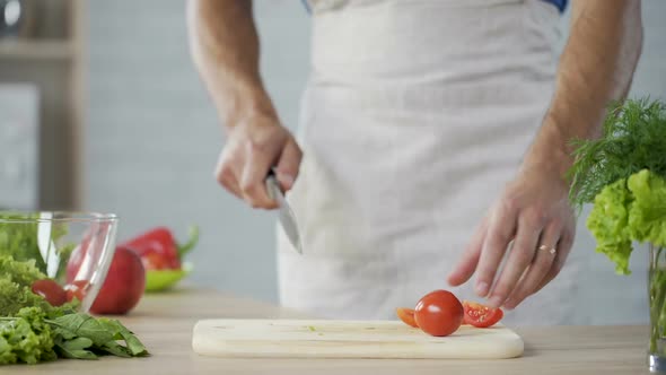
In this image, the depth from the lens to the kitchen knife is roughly 2.07 meters.
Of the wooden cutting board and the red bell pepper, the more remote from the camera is the red bell pepper.
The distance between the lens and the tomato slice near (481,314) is 1.70 meters.
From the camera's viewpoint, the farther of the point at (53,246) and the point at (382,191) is the point at (382,191).
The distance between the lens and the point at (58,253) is 1.68 meters.
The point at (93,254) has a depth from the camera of 1.72 meters.
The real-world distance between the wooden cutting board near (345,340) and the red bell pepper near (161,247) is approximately 0.84 meters.
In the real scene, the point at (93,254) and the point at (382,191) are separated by 0.67 meters, point to point.
